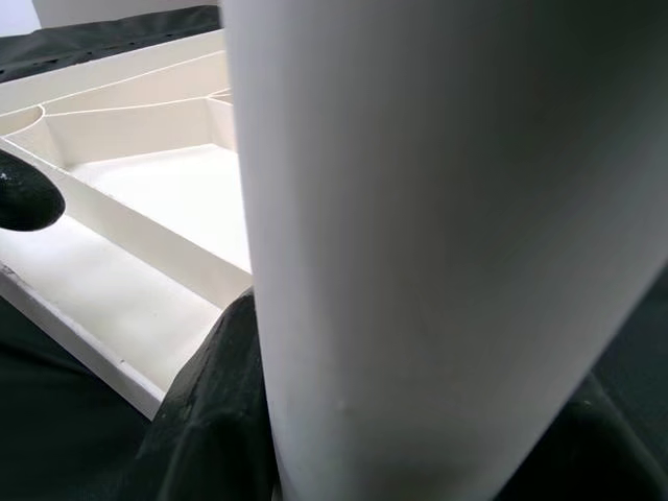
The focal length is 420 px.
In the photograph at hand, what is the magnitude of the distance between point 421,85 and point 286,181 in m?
0.018

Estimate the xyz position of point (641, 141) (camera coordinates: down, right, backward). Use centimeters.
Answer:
(-1.0, 3.0, -4.1)

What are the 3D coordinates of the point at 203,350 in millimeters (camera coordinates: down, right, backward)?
(16, -20, -66)

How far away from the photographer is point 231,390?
0.190ft

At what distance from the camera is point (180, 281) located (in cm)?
16.9

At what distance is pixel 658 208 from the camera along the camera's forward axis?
0.150 feet

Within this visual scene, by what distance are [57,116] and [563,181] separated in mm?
268

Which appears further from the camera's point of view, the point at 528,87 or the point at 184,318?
the point at 184,318

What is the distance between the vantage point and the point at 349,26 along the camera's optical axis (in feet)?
0.123

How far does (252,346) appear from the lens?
65 millimetres

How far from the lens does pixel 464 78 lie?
0.039 m

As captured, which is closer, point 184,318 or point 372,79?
point 372,79

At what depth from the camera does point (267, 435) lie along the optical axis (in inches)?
2.33

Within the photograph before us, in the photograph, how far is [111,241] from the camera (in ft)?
0.626

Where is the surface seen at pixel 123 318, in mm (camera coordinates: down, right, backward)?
(27, -77, -153)

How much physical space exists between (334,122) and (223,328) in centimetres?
4.1

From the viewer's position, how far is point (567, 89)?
0.038m

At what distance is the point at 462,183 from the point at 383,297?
0.016 metres
